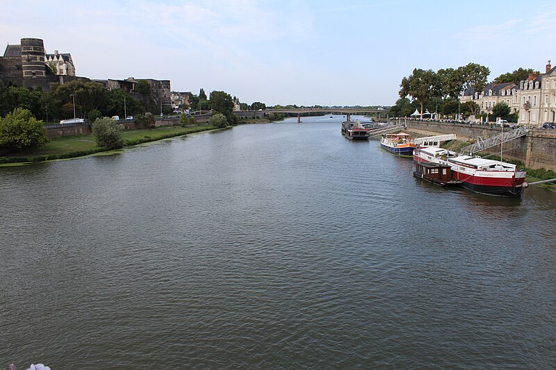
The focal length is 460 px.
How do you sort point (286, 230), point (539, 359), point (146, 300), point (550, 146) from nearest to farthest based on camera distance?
point (539, 359)
point (146, 300)
point (286, 230)
point (550, 146)

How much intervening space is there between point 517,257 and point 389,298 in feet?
24.9

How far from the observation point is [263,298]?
55.8 ft

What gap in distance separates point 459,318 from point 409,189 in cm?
2139

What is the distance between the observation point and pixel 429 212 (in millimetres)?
28719

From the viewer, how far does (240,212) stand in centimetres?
2862

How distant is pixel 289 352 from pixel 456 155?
116ft

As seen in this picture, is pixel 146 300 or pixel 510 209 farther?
pixel 510 209

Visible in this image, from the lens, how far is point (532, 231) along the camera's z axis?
24344 mm

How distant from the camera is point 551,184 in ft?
113

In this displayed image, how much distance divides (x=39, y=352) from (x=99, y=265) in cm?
656

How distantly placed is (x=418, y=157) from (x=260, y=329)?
118 feet

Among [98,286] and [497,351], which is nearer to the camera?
[497,351]

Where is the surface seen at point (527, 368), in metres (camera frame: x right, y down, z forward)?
(6.97, 5.13, 12.96)

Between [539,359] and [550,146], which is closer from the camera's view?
[539,359]

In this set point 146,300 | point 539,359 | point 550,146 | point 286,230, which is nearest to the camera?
point 539,359

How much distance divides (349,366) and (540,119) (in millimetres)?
53289

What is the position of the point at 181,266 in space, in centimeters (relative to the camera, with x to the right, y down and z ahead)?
(-419, 351, 2000)

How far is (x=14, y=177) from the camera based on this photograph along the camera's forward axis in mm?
42594

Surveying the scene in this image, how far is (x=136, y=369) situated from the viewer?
1308 cm

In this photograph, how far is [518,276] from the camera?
1861cm

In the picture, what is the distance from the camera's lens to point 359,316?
51.5 ft

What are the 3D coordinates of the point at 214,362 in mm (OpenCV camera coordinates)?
(-1839, 5145, 13398)
